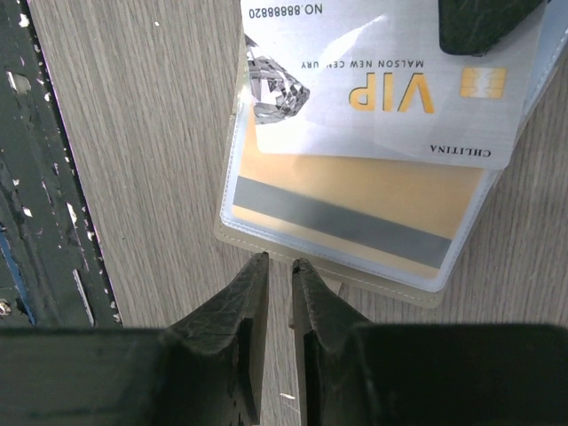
Q1. Tell me how much more distant point (0, 226) is than point (543, 285).
A1. By about 0.059 meters.

Q2. Point (248, 253) or point (350, 234), which one's closer?
A2. Point (350, 234) is nearer.

Q3. Can you tell how far point (565, 216) is from the camera?
A3. The camera is 0.140 meters from point (565, 216).

